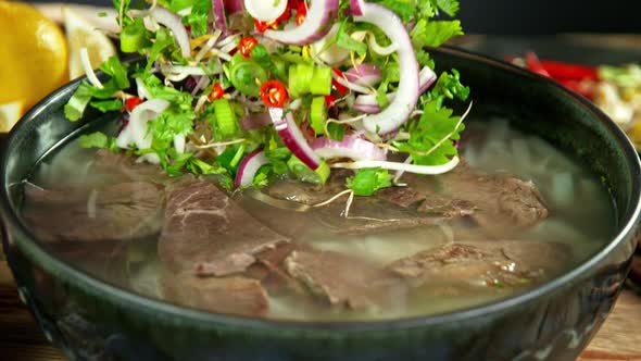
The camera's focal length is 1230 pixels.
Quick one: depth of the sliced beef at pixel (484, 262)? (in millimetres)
Approx. 361 mm.

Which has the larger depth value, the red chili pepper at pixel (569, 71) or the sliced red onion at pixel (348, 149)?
The red chili pepper.

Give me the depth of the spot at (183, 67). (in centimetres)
Approx. 40.8 cm.

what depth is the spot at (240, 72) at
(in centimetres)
Approx. 39.3 cm.

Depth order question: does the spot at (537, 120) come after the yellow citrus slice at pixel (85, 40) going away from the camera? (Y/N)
N.

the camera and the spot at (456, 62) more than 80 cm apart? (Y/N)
N.

